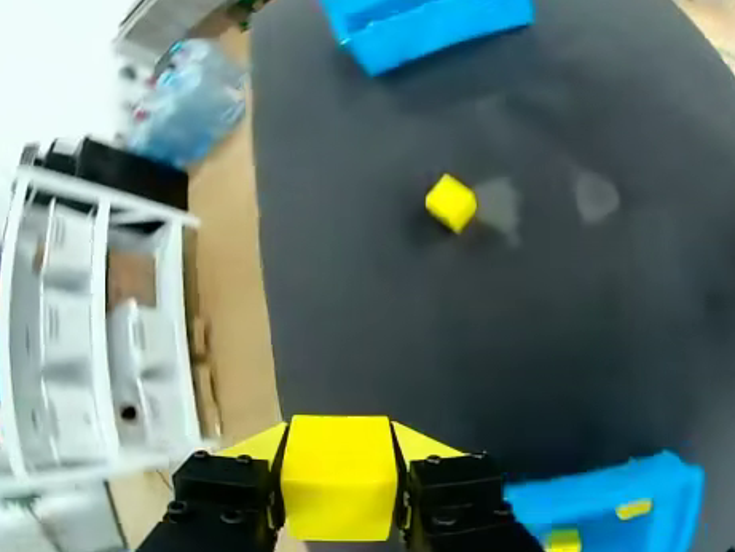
The point at x=128, y=145 lies at roughly 1.34 metres from the camera.
The point at x=158, y=417 lies at roughly 1.05 metres from the camera.
The point at x=216, y=48 lies at roughly 1.29 metres from the camera.
The point at x=597, y=155 lies at roughly 0.24 metres from the camera.
The point at x=568, y=208 lies at roughly 0.25 metres from the camera.
